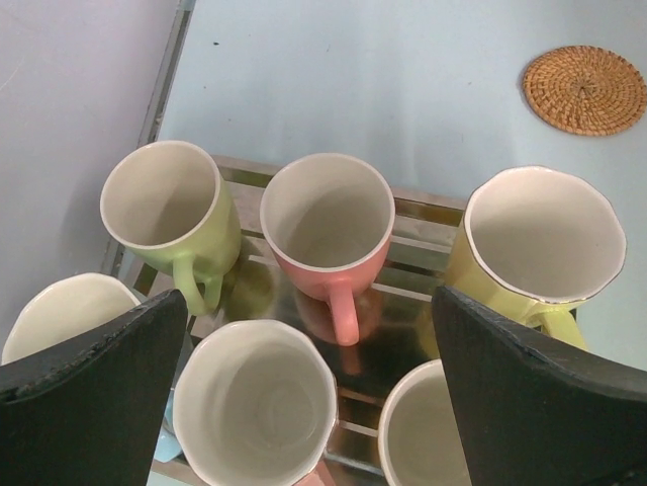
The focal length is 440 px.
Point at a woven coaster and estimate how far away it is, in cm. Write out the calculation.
Location: (583, 85)
Edges: (524, 90), (646, 90)
Size in the image = 646 - 524 = 122 px
Physical size ≈ 10.8 cm
Distance = focal length * physical size / size in the image = 440 * 10.8 / 122 = 39.0 cm
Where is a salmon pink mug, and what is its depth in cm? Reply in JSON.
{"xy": [328, 201], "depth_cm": 31.2}
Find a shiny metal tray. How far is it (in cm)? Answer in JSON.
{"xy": [395, 346], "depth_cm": 32.8}
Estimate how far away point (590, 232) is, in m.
0.24
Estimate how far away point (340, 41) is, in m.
0.46
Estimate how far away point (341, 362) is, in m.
0.33
